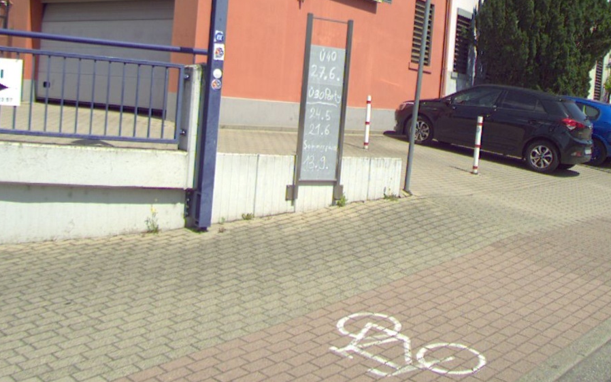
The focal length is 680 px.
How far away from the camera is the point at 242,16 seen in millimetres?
11305

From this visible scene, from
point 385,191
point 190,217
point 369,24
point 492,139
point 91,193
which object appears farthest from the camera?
point 369,24

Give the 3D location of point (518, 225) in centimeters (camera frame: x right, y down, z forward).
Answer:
(232, 35, 752)

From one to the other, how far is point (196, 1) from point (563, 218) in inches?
244

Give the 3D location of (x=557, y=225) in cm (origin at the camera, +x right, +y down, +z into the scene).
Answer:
(288, 37, 789)

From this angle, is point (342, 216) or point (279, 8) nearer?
point (342, 216)

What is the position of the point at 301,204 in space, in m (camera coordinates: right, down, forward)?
(-0.05, 0.13, 7.32)

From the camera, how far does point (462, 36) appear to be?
18.3 metres

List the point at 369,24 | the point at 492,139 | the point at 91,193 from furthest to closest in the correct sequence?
1. the point at 369,24
2. the point at 492,139
3. the point at 91,193

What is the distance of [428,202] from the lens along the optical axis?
793 cm

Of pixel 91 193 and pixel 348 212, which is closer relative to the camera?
pixel 91 193

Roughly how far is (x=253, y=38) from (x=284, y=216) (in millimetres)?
5453

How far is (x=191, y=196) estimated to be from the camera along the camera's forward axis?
21.6 feet

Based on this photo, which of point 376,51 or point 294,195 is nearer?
point 294,195

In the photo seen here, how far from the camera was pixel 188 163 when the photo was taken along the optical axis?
6.50 meters

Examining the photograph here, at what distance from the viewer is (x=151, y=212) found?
6460mm

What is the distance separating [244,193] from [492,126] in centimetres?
769

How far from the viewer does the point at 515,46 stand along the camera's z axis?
17456mm

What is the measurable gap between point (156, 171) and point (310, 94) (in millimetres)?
1837

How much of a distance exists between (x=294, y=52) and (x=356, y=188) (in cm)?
552

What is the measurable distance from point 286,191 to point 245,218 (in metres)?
0.57

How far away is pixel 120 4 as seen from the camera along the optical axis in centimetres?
1222

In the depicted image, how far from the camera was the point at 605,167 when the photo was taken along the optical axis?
1480 centimetres
